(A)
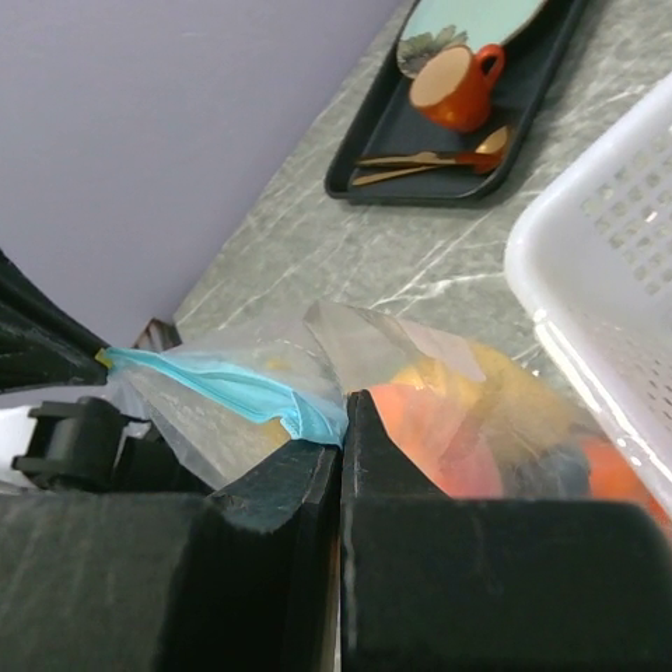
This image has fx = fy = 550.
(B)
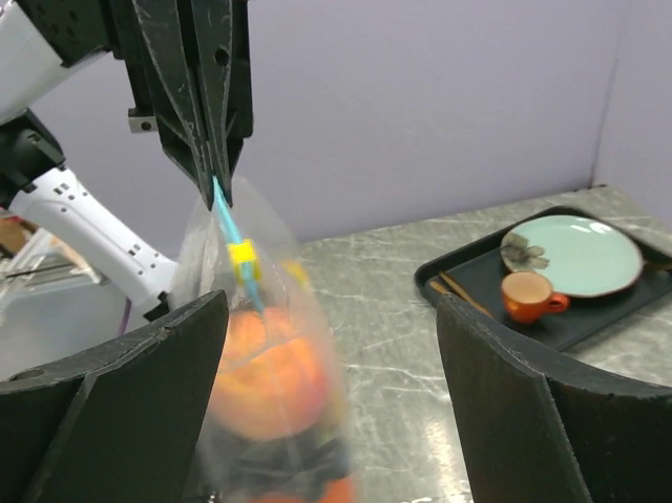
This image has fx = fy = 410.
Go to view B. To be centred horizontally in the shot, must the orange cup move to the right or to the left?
left
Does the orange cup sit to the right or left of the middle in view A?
right
